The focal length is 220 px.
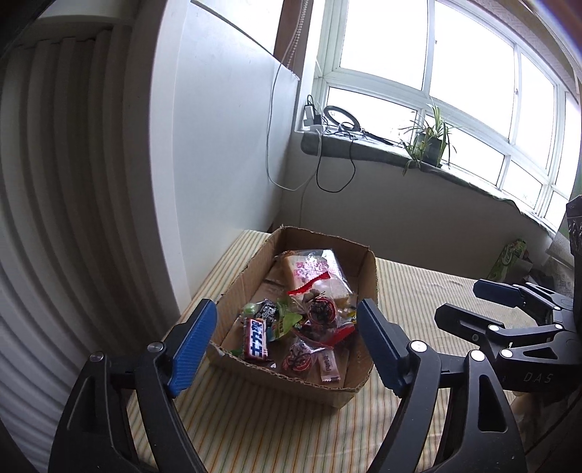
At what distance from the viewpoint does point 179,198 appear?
9.28 inches

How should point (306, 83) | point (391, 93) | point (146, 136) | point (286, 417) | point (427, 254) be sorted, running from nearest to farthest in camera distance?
1. point (146, 136)
2. point (286, 417)
3. point (306, 83)
4. point (427, 254)
5. point (391, 93)

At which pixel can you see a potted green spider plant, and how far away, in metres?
(429, 140), 0.628 metres

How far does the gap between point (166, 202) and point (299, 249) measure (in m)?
0.26

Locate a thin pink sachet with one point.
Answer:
(329,367)

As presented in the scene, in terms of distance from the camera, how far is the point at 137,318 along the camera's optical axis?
12.57 inches

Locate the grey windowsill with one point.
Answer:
(368, 150)

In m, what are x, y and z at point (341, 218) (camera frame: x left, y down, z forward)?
(-0.206, -0.089, 0.828)

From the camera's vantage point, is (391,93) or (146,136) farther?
(391,93)

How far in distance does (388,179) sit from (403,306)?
0.53 metres

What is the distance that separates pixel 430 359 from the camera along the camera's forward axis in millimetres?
61

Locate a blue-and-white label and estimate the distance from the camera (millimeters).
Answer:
[255,340], 229 millimeters

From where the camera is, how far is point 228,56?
8.81 inches

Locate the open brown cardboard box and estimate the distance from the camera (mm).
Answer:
[251,269], 307 mm

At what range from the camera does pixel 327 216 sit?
0.83 m

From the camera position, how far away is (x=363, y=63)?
1.07 m

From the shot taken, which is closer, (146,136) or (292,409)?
(146,136)

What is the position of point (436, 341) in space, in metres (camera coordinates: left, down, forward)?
(-0.243, 0.161, 0.276)

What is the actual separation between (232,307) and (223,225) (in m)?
0.17

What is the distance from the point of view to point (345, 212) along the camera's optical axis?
815 mm

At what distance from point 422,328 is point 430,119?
1509 mm

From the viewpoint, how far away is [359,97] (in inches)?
47.74
